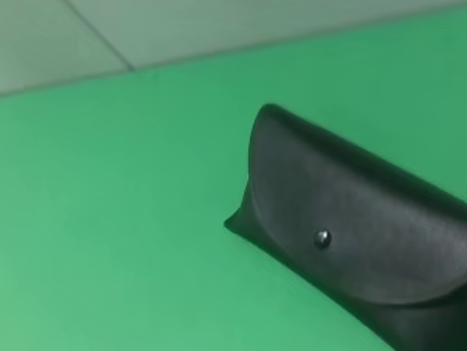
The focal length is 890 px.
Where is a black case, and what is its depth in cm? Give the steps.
Position in the image: (443, 280)
Opposite edges: (348, 310), (418, 179)
Apparent size = √((418 - 348)² + (310 - 179)²) = 149 px
True size ≈ 6.8 cm
Depth = focal length · true size / apparent size = 890 · 6.8 / 149 = 40.6 cm
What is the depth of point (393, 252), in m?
0.382
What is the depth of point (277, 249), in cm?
45.5
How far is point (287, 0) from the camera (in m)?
0.531
